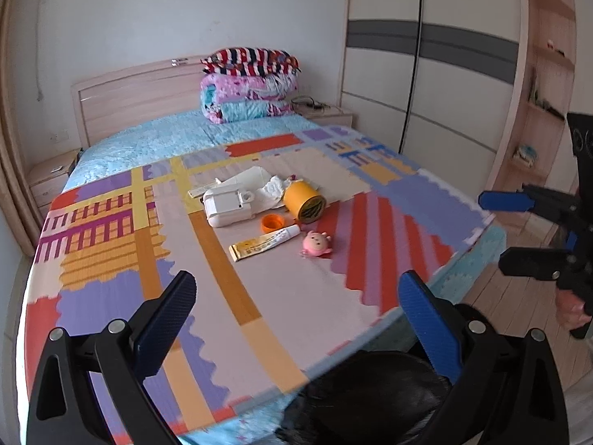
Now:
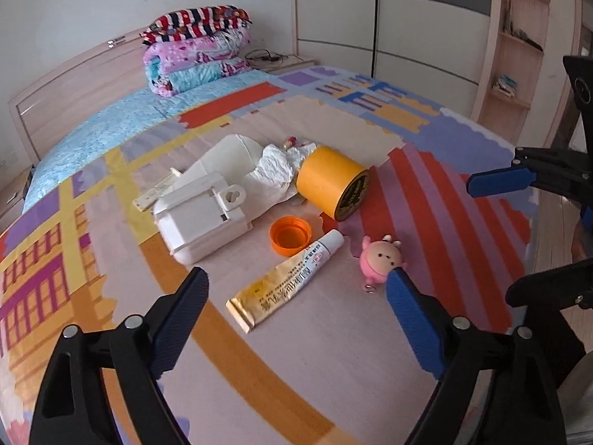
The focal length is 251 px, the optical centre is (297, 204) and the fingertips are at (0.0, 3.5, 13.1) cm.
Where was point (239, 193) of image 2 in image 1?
[250, 196]
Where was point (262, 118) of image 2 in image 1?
[280, 160]
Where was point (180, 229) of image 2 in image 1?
[216, 206]
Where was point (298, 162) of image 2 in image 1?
[287, 188]
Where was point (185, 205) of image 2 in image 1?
[221, 195]
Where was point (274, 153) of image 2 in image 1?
[276, 181]
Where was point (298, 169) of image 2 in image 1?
[285, 191]
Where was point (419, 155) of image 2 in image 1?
[377, 199]
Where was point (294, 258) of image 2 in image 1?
[270, 234]
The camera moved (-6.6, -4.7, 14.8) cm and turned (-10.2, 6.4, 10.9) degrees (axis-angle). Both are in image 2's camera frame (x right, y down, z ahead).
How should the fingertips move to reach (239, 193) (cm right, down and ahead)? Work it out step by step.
Match in image 1: (250, 196)
Lens distortion: small
With the camera's turn undone = (250, 196) rotated by (10.2, -6.4, -10.9) degrees = (214, 162)
Shift in y = 162 - 193 = -31 px
Pixels from centre = 162 - 204 = -42 px
Depth = (focal length * move down - pixels from centre * move ahead) / shift = (251 * (-4.7) - (-42) * 14.8) / (-31) = (-1179.7 - (-621.6)) / (-31) = -558.1 / (-31) = 18.0 cm
Right of the camera = (x - centre x) * depth / focal length = (239 - 297) * 18.0 / 251 = -4.2 cm
Down from the camera = (y - centre y) * depth / focal length = (193 - 204) * 18.0 / 251 = -0.8 cm
Offset = (right, down, depth) - fingertips = (-4.2, -0.8, 18.0) - (0.0, 3.5, 13.1) = (-4.2, -4.3, 4.9) cm
Between the fingers? no
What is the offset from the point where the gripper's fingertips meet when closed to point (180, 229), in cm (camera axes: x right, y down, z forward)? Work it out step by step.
Match in image 1: (216, 206)
Lens distortion: small
With the camera's turn undone = (216, 206) rotated by (10.2, -6.4, -10.9) degrees = (181, 179)
Shift in y = 179 - 229 = -50 px
Pixels from centre = 179 - 204 = -25 px
Depth = (focal length * move down - pixels from centre * move ahead) / shift = (251 * (-4.7) - (-25) * 14.8) / (-50) = (-1179.7 - (-370)) / (-50) = -809.7 / (-50) = 16.2 cm
Right of the camera ≈ -8.3 cm
Down from the camera ≈ 1.8 cm
Offset = (right, down, depth) - fingertips = (-8.3, 1.8, 16.2) - (0.0, 3.5, 13.1) = (-8.3, -1.7, 3.1) cm
Between the fingers? no
